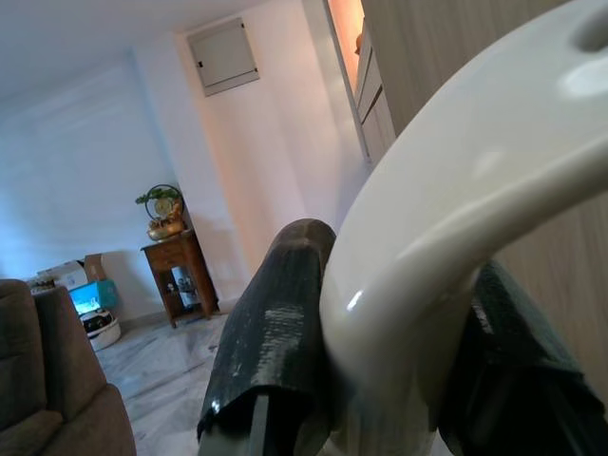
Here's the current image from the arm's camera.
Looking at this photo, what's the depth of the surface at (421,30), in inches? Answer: The surface at (421,30) sits about 33.3 inches away.
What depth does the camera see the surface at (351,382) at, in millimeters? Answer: Close to 62 millimeters.
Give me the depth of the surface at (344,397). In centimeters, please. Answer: 6.3 centimeters from the camera.
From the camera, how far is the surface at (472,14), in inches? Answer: Somewhere near 32.5 inches.
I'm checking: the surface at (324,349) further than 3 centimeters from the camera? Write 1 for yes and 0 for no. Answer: 1
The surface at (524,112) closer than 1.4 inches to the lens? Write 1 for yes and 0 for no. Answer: 0
